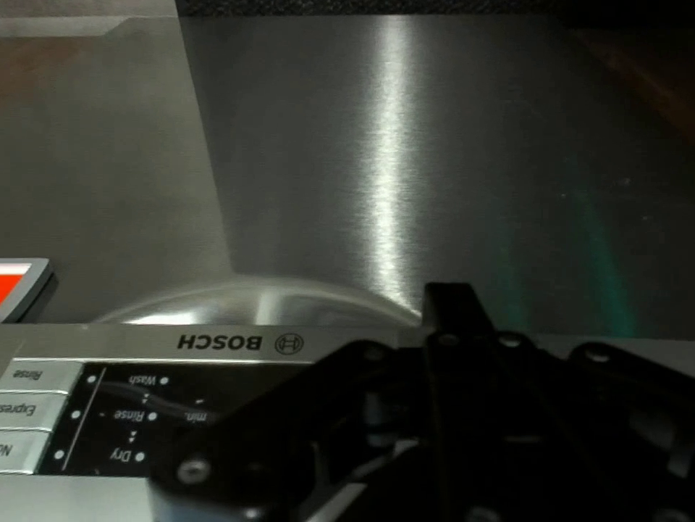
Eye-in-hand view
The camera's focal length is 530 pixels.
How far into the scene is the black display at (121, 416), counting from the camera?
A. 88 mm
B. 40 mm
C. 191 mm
C
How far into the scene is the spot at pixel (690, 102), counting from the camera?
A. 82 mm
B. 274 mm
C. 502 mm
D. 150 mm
C
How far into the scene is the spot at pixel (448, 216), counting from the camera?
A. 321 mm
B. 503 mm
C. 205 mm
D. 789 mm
A
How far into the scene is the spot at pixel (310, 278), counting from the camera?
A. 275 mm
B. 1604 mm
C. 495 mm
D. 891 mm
A
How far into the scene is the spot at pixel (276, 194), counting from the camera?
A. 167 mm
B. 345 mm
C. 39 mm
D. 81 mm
B
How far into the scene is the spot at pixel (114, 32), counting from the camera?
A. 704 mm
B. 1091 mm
A
